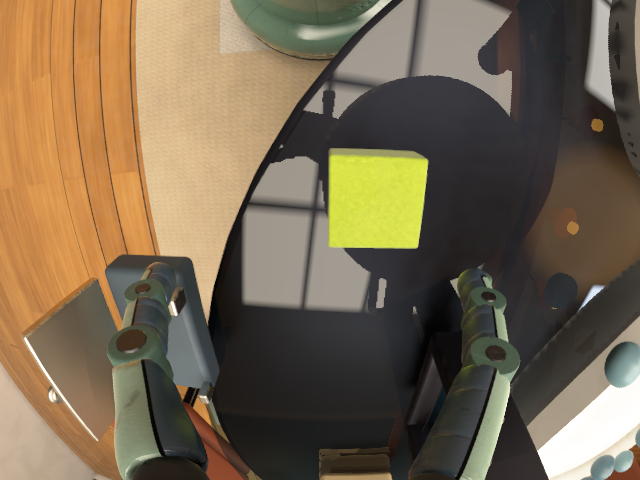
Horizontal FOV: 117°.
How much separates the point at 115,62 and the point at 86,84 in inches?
6.07

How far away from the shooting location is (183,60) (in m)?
0.781

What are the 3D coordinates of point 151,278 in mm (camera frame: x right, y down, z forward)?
(-49, 11, 81)

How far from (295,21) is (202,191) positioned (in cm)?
60.1

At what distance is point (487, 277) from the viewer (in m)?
0.086

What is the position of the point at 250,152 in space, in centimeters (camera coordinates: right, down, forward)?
(-21.1, -26.5, 90.6)

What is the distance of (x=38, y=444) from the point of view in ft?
6.004

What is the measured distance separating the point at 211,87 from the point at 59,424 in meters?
3.485

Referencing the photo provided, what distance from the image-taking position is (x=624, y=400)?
0.305 metres

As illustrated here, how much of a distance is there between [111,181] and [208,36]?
0.622 metres

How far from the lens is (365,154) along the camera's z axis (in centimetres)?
15.6

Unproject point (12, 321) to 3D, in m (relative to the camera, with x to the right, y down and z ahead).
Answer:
(-2.136, 0.566, 1.363)

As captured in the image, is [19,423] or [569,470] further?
[19,423]

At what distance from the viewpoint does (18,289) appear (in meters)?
1.228

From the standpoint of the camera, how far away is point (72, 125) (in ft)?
2.840

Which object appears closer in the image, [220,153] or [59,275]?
[220,153]

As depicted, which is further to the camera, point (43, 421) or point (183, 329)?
point (43, 421)

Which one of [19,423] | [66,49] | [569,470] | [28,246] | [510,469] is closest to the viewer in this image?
[510,469]

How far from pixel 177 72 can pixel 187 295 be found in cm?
88.7

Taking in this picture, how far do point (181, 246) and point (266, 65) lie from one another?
67.7cm

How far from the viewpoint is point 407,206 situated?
0.163m

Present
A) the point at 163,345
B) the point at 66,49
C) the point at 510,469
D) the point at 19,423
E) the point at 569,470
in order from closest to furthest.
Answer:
the point at 163,345 < the point at 510,469 < the point at 569,470 < the point at 66,49 < the point at 19,423

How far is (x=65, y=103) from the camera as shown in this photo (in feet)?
2.714
